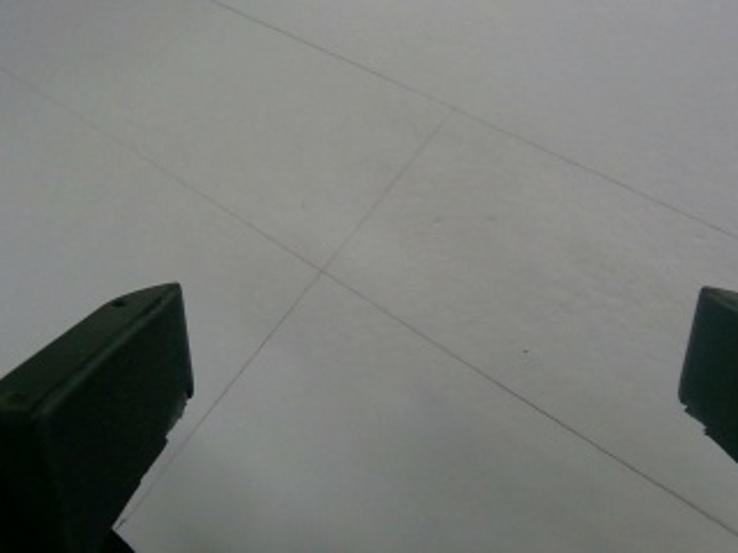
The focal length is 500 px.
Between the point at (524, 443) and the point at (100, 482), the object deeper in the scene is the point at (524, 443).
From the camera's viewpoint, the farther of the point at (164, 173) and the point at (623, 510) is the point at (164, 173).
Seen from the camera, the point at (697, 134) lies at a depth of 19.6 cm.
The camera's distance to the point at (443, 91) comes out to 22.2 cm.
